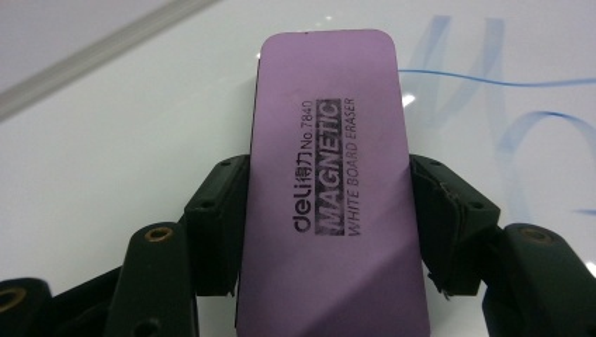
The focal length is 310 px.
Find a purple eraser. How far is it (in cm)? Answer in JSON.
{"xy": [332, 284], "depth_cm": 7.6}
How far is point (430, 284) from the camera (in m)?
0.100
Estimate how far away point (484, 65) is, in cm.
13.8
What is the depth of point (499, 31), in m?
0.144
